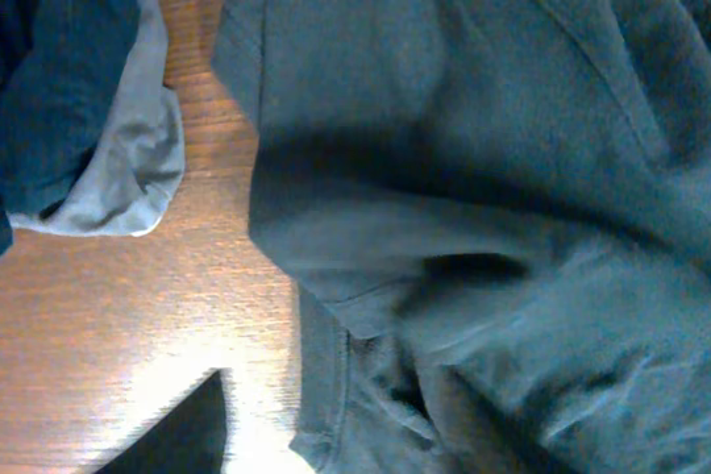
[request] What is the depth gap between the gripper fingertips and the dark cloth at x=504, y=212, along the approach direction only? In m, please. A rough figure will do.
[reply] 0.09
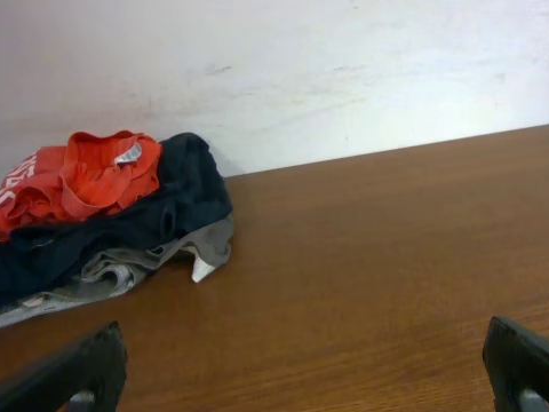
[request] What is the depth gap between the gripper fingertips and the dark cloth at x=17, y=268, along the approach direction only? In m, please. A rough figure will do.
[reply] 0.23
